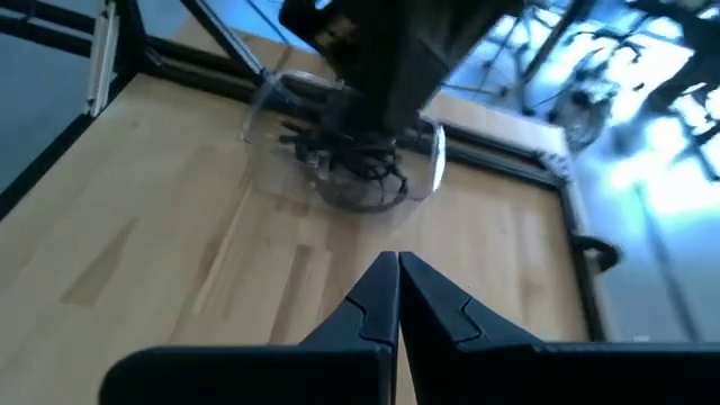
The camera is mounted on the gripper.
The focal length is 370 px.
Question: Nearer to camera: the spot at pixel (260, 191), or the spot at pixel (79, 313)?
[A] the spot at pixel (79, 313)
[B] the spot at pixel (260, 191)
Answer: [A] the spot at pixel (79, 313)

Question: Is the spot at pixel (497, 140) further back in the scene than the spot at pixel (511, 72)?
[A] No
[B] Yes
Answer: [A] No

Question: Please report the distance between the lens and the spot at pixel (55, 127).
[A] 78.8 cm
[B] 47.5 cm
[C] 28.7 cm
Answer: [B] 47.5 cm

